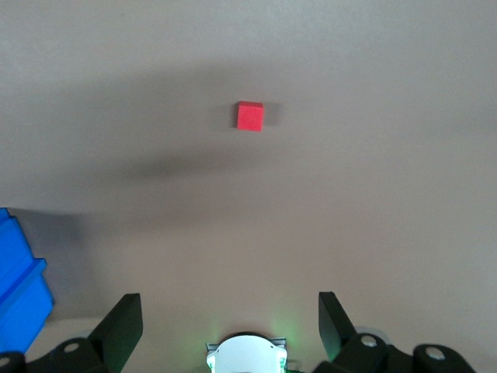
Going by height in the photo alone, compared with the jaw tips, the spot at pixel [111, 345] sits lower.
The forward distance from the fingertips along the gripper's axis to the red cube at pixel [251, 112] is 286 mm.
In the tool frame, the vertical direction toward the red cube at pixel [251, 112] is up.
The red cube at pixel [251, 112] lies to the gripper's right.
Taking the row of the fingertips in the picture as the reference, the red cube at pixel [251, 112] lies above it.
